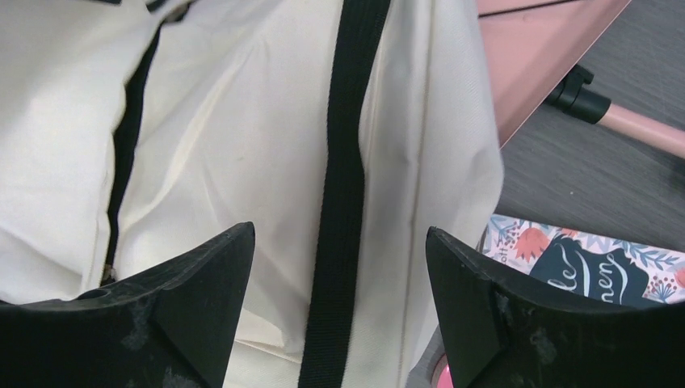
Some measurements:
Only counting the approach direction, the book seen at (617, 271) is forward of the fingertip plane by 5.3 cm.
Horizontally, the book seen at (617, 271) is offset from the gripper to the right.
